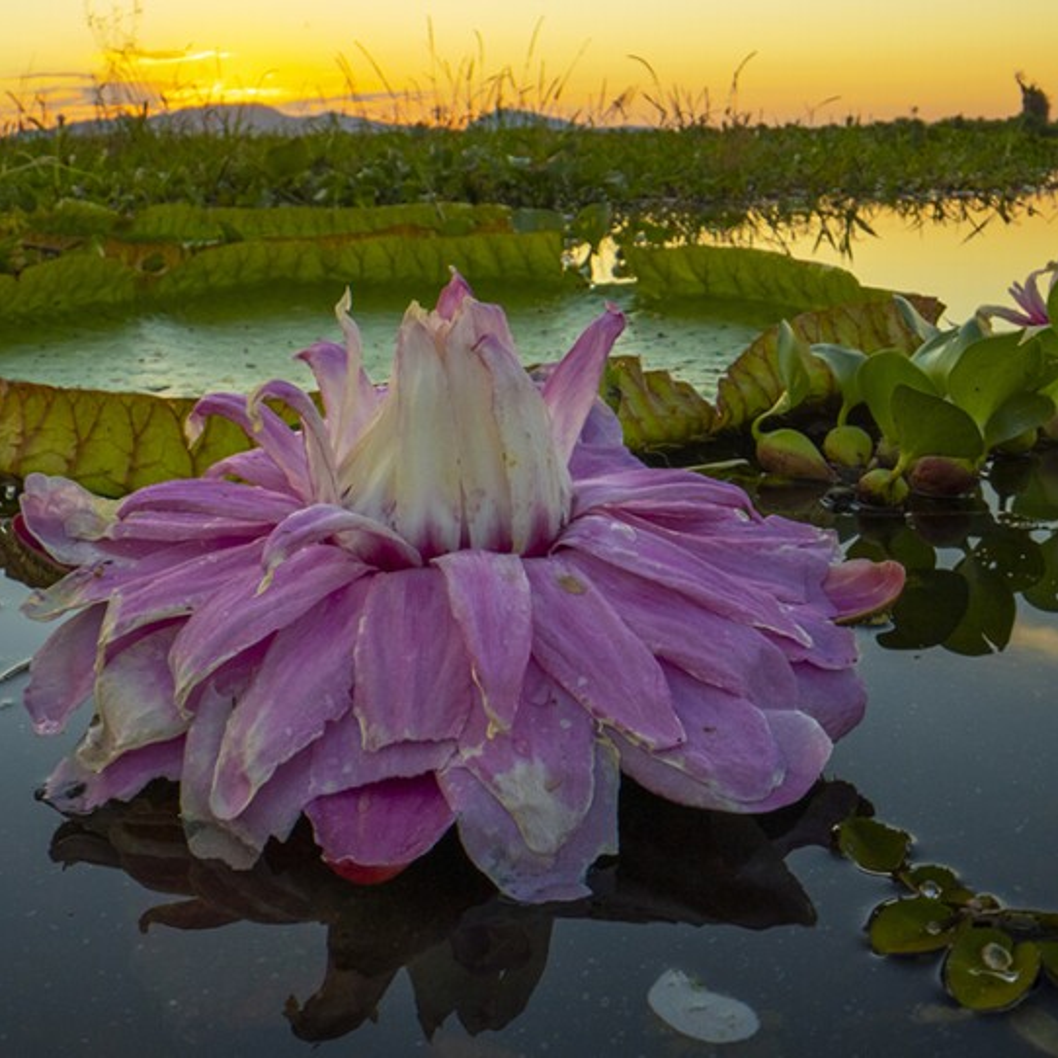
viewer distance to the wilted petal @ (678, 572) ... 79.8 cm
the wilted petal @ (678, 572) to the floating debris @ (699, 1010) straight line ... 15.8 cm
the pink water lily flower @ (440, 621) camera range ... 78.0 cm
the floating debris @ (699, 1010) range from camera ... 71.4 cm
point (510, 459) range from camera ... 79.7 cm
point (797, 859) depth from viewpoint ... 79.8 cm
